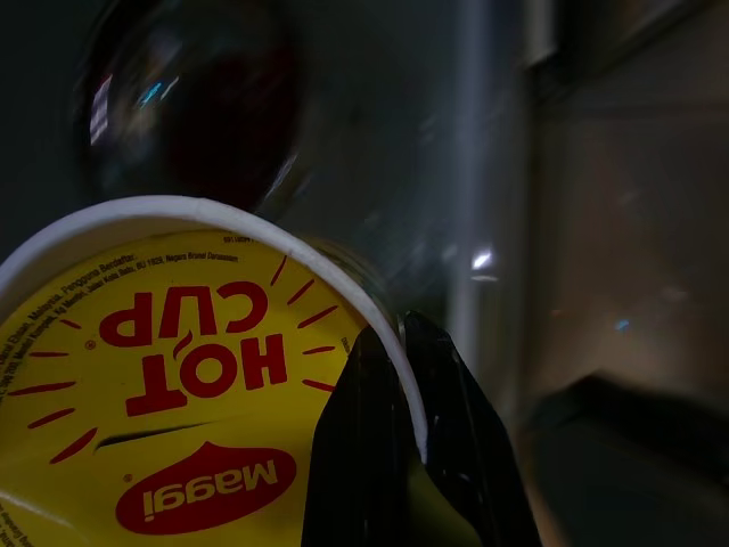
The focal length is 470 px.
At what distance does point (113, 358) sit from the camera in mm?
100

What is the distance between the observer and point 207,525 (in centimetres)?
10.6

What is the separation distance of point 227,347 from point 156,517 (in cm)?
4.0

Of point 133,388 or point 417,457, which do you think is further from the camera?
point 133,388

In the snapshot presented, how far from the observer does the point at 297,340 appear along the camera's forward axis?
108mm

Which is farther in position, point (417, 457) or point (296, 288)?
point (296, 288)

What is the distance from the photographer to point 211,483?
0.348 ft

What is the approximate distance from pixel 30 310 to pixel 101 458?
0.04 meters

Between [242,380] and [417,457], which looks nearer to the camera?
[417,457]

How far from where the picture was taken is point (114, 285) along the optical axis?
3.80 inches

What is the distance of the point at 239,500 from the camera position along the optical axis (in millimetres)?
108

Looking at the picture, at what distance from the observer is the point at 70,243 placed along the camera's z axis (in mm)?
82

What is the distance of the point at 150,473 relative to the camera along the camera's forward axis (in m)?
0.10

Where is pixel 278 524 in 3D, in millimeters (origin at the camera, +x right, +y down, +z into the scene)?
(-21, 59, 110)

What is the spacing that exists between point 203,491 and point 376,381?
0.182ft

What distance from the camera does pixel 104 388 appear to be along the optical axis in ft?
0.33

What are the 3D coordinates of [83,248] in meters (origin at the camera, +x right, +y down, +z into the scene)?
(-0.053, -0.005, 0.086)

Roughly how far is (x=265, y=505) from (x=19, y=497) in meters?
0.05

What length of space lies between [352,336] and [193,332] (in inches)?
1.39

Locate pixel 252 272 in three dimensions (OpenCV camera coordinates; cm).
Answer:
(-2.5, 0.0, 10.2)
